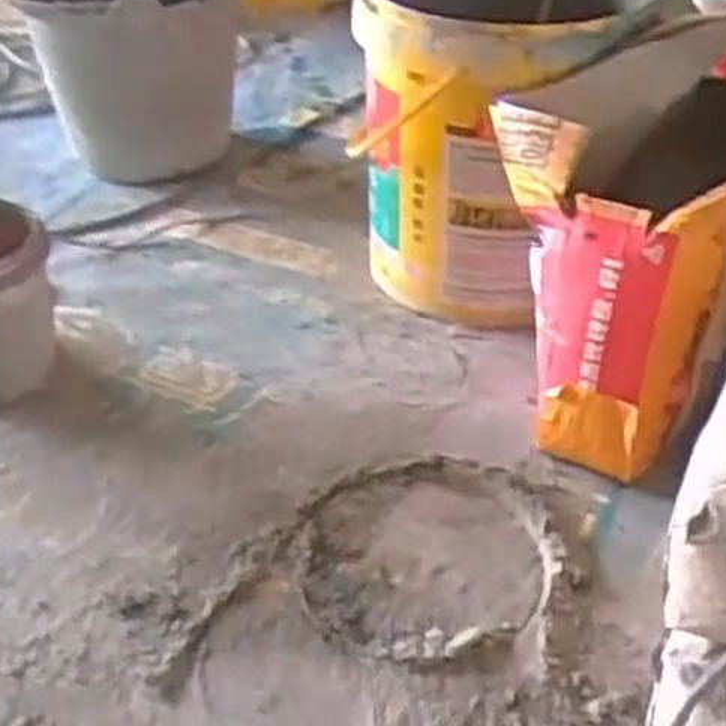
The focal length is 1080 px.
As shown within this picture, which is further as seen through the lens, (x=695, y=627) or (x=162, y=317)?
(x=162, y=317)

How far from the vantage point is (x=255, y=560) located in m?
0.893

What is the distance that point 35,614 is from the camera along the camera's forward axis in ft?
2.806

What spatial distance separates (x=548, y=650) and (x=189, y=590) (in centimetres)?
28.8

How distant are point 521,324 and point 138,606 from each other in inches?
19.95

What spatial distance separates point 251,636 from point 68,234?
0.630 metres

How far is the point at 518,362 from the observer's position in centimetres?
113.4

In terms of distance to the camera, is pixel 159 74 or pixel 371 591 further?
pixel 159 74

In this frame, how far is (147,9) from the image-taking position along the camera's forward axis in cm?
118.2

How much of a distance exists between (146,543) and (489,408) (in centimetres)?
35.6

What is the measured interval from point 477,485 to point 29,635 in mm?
400

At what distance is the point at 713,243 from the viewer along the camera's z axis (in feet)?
2.844

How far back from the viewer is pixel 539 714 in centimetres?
78.4

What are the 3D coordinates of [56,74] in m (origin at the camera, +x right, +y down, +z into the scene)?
(-0.366, -0.344, 1.277)

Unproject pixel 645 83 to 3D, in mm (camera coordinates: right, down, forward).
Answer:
(277, -274, 1064)

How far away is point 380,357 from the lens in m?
1.115

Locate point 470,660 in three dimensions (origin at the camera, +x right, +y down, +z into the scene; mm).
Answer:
(81, 224, 813)

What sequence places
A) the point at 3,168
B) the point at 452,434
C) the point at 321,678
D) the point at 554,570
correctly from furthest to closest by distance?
the point at 3,168, the point at 452,434, the point at 554,570, the point at 321,678

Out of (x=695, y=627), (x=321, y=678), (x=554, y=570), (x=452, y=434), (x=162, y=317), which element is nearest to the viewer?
(x=695, y=627)

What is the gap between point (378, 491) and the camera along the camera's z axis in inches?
38.18

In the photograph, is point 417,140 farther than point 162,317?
No

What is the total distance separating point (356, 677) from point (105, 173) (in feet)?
2.698

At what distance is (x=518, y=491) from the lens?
94.9 centimetres
